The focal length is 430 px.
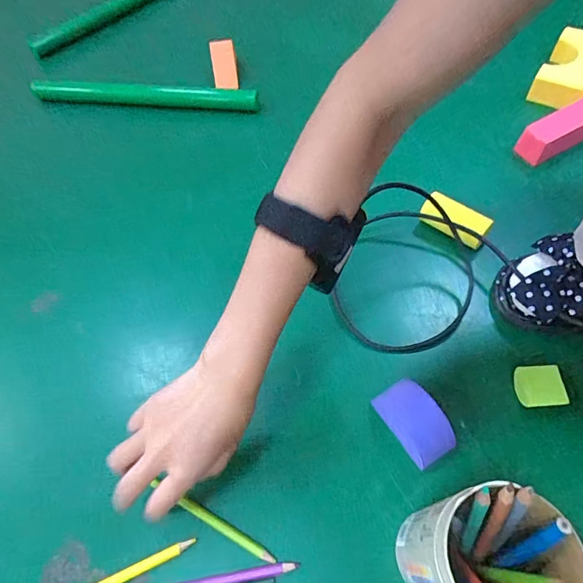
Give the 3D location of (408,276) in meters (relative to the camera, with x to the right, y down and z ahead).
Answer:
(0.130, -0.016, 0.477)

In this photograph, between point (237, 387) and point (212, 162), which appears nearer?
point (237, 387)

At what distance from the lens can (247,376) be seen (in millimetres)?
294

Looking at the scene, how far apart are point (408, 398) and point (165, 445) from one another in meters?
0.212

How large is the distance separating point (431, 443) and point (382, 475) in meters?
0.050

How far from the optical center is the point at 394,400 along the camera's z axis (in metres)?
0.390

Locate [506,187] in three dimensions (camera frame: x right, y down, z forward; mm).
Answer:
(270, -131, 540)

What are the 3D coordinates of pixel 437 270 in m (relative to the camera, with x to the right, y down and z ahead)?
(0.160, -0.023, 0.473)

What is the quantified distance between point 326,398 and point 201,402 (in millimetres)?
153

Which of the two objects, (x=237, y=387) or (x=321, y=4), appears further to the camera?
(x=321, y=4)

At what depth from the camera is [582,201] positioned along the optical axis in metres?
0.503

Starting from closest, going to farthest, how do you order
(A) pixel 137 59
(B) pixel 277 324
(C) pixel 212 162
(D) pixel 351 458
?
(B) pixel 277 324 → (D) pixel 351 458 → (C) pixel 212 162 → (A) pixel 137 59

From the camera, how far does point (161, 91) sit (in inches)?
25.22

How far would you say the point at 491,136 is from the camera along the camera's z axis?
22.39 inches

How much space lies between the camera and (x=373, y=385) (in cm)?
41.4

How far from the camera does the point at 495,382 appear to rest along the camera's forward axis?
1.317ft

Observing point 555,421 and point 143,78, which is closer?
point 555,421

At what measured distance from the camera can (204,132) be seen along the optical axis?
2.199 feet

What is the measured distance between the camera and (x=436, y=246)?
0.486 meters

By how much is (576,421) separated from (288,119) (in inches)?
22.08

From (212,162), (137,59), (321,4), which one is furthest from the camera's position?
(137,59)

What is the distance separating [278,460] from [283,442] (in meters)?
0.016

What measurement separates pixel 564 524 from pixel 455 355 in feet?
0.739
